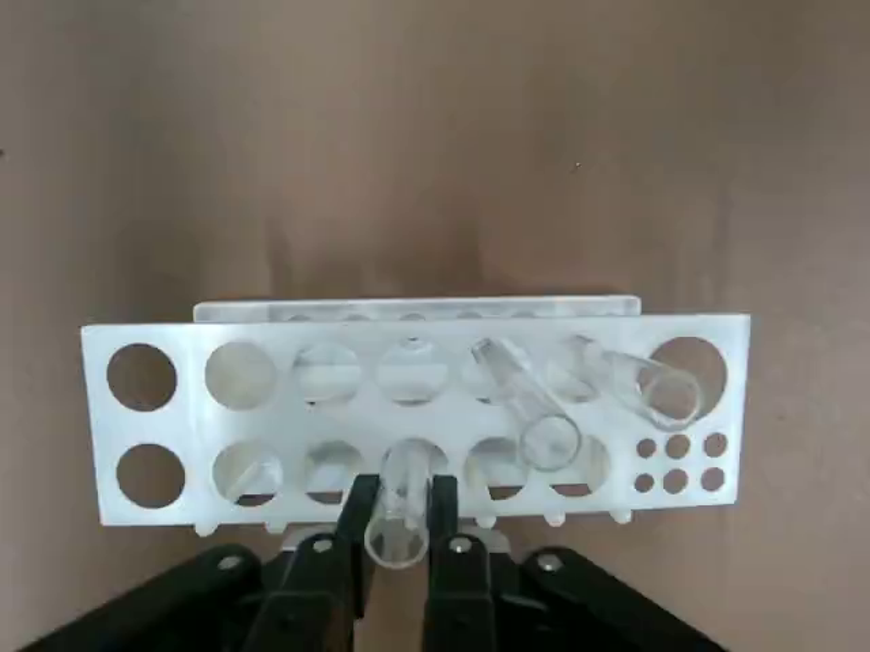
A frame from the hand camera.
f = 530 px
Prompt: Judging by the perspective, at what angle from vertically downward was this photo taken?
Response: About 8°.

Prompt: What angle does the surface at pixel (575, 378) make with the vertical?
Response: About 85°.

